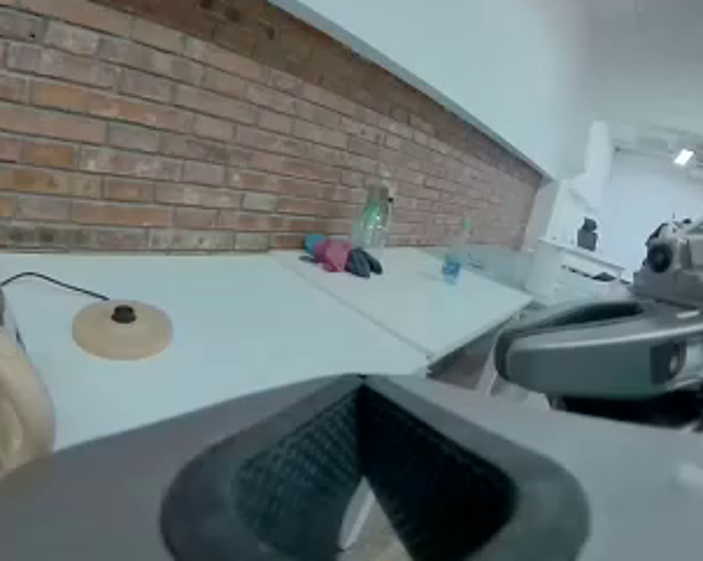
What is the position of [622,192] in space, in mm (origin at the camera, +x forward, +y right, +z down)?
(4831, 4548, -1267)

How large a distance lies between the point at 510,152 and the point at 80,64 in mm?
2507

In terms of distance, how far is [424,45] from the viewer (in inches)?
40.71

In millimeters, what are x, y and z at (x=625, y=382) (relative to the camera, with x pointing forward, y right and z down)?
(141, 125, 54)

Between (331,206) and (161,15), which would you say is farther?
(331,206)

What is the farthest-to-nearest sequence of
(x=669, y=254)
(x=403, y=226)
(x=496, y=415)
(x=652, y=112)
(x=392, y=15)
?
1. (x=652, y=112)
2. (x=403, y=226)
3. (x=392, y=15)
4. (x=669, y=254)
5. (x=496, y=415)

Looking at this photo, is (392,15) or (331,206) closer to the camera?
(392,15)

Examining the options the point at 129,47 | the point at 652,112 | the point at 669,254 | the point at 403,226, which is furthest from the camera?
the point at 652,112

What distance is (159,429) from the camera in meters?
0.079

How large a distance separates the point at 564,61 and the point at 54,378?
3.471m

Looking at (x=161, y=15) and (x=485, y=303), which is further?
(x=485, y=303)

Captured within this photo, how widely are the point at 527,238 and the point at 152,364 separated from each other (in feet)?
11.371

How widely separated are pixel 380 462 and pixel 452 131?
1.772 m

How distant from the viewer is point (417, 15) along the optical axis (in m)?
0.952

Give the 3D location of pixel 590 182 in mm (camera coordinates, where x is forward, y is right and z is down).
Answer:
(4532, 3638, -1332)

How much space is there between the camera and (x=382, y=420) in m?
0.103

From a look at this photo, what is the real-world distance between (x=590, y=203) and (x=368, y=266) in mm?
5406

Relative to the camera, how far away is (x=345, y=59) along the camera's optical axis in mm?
982

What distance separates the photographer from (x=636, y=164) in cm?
463.0

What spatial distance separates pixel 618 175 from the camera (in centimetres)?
484.0

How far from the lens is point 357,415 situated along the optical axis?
109mm

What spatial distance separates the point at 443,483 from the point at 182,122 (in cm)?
89.1

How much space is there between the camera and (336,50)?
3.096 feet
